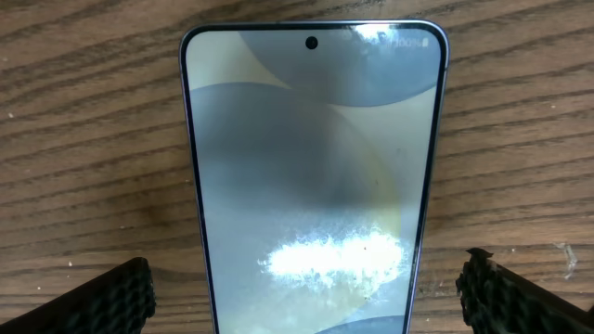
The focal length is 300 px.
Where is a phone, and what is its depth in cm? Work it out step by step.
Pixel: (312, 94)
Endpoints: (195, 177), (430, 177)
Size in pixels = 430 - 195 = 235 px
Actual size ≈ 7.6 cm
Distance = focal length * actual size / size in pixels = 300 * 7.6 / 235 = 9.7 cm
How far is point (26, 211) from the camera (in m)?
0.111
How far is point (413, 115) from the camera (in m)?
0.090
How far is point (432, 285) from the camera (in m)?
0.119
